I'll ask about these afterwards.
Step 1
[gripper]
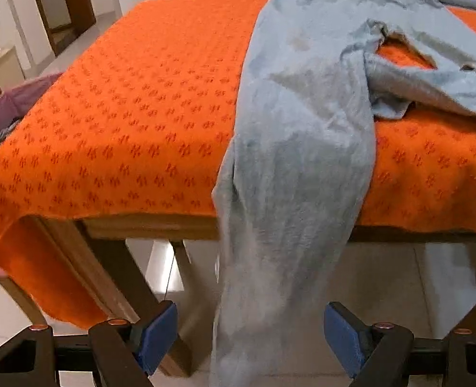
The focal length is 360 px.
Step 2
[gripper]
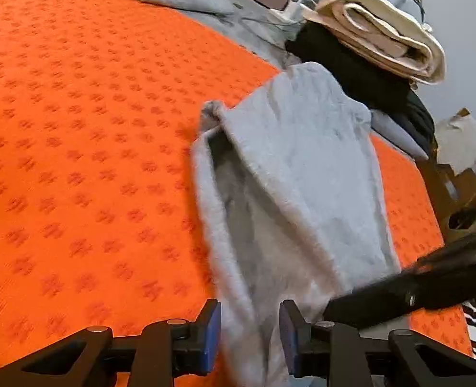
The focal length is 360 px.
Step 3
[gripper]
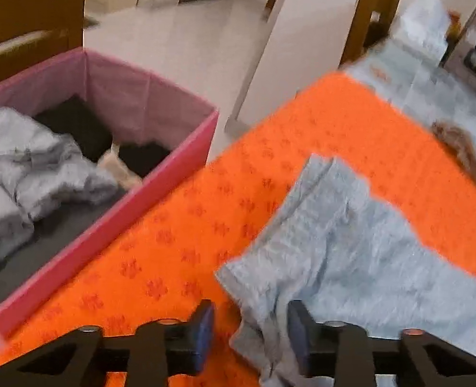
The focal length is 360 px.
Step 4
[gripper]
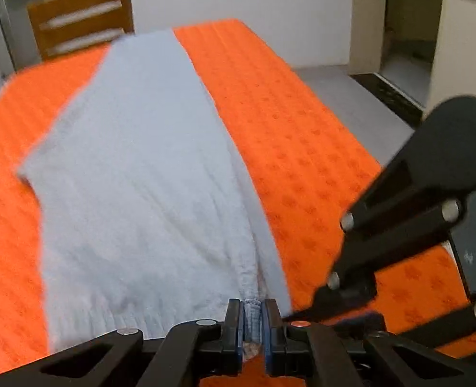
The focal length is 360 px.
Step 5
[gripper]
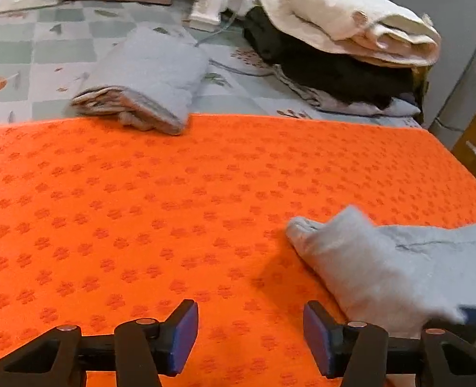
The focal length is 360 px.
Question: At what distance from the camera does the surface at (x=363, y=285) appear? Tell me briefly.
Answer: The depth of the surface at (x=363, y=285) is 0.231 meters.

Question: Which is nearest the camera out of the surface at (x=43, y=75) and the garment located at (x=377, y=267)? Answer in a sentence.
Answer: Between the surface at (x=43, y=75) and the garment located at (x=377, y=267), the one closer to the camera is the garment located at (x=377, y=267).

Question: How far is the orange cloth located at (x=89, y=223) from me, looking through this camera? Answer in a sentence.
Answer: The estimated depth of the orange cloth located at (x=89, y=223) from the camera is 0.251 meters.

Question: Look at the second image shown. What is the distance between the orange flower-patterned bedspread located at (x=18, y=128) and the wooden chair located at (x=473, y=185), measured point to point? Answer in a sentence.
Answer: The segment joining the orange flower-patterned bedspread located at (x=18, y=128) and the wooden chair located at (x=473, y=185) has a length of 1.153 meters.

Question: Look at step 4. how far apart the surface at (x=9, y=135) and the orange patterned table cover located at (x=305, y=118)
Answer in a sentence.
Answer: Between the surface at (x=9, y=135) and the orange patterned table cover located at (x=305, y=118), the distance is 0.414 meters.

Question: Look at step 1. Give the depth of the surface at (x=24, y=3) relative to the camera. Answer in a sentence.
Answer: The surface at (x=24, y=3) appears at a camera distance of 2.248 meters.

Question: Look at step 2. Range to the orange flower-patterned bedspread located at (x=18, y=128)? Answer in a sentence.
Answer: The camera's distance to the orange flower-patterned bedspread located at (x=18, y=128) comes out to 0.207 meters.

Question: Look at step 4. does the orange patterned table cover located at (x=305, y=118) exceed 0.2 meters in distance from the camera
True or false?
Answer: True.

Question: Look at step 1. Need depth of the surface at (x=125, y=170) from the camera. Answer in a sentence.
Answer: Looking through the camera, the surface at (x=125, y=170) is about 0.308 meters away.

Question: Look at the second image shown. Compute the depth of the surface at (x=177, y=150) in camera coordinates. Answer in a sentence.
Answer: Looking through the camera, the surface at (x=177, y=150) is about 0.272 meters away.

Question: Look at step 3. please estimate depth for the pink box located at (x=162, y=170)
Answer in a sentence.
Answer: The distance between the lens and the pink box located at (x=162, y=170) is 0.383 meters.

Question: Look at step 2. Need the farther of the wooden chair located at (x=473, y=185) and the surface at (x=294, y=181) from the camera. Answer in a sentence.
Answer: Of the wooden chair located at (x=473, y=185) and the surface at (x=294, y=181), the one with the larger depth is the wooden chair located at (x=473, y=185).

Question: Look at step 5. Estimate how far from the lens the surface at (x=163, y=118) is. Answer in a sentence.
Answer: The estimated depth of the surface at (x=163, y=118) from the camera is 0.343 meters.

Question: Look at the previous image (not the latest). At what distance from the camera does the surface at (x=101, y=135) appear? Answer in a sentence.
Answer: The photo places the surface at (x=101, y=135) at a depth of 0.378 meters.

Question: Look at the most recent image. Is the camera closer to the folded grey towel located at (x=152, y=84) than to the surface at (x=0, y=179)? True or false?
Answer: False.

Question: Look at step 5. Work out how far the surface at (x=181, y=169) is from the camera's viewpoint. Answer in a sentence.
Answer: Along the camera's viewing axis, the surface at (x=181, y=169) is 0.329 meters out.

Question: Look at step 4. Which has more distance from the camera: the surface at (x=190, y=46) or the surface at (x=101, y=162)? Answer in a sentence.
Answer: Of the surface at (x=101, y=162) and the surface at (x=190, y=46), the one sitting further away is the surface at (x=190, y=46).

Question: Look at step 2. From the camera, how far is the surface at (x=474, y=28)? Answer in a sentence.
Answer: From where the picture was taken, the surface at (x=474, y=28) is about 0.998 meters away.

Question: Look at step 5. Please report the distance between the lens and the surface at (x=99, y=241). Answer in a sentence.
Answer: The estimated depth of the surface at (x=99, y=241) from the camera is 0.243 meters.

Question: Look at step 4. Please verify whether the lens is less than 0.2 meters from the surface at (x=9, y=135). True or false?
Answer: False.

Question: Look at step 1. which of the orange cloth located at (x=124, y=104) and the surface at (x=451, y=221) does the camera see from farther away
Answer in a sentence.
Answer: Of the orange cloth located at (x=124, y=104) and the surface at (x=451, y=221), the one sitting further away is the orange cloth located at (x=124, y=104).

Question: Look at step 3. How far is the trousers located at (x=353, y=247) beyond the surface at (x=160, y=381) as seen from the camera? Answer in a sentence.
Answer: The depth of the trousers located at (x=353, y=247) minus the depth of the surface at (x=160, y=381) comes out to 0.117 meters.

